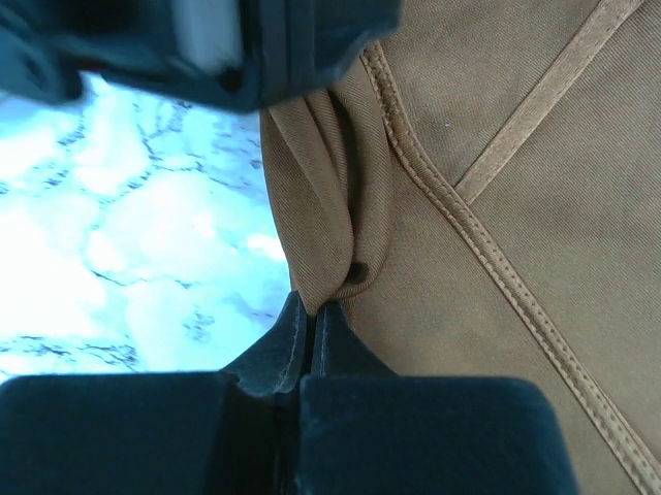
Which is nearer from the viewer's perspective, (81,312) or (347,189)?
(347,189)

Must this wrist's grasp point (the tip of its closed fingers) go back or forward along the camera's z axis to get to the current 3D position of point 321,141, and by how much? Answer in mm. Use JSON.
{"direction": "back", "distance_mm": 29}

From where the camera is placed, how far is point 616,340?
137 mm

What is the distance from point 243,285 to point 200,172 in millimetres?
48

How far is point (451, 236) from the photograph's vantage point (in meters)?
0.142

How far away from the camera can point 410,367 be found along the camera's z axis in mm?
150

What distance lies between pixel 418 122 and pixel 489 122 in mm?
23

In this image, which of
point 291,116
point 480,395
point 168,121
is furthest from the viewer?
point 168,121

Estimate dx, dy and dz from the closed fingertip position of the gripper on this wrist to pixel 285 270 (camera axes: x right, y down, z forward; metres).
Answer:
(-0.013, -0.011, 0.010)

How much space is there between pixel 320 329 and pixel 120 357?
0.129m

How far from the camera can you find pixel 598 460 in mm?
145

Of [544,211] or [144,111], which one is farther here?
[144,111]

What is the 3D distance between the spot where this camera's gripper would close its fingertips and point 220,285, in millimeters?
45

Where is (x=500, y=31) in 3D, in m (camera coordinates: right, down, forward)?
(0.053, -0.069, 0.126)

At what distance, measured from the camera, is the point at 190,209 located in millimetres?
163

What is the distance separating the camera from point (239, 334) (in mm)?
170

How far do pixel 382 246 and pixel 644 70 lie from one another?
0.311 ft

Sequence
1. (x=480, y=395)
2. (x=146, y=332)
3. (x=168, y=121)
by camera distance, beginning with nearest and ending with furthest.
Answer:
1. (x=480, y=395)
2. (x=168, y=121)
3. (x=146, y=332)

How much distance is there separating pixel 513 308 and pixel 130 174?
0.158 metres

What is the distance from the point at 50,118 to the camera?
0.169 meters

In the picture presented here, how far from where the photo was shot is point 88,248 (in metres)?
0.178

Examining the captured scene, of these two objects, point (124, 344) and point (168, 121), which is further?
point (124, 344)

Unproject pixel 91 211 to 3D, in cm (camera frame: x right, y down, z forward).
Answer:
(-10.5, -1.6, 17.4)

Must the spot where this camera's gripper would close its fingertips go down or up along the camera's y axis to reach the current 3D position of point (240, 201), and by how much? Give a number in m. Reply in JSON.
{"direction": "up", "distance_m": 0.038}

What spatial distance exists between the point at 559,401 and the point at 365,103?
0.407ft

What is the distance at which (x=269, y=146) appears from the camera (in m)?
0.123

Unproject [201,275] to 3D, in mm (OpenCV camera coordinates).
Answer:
(-55, 11, 168)
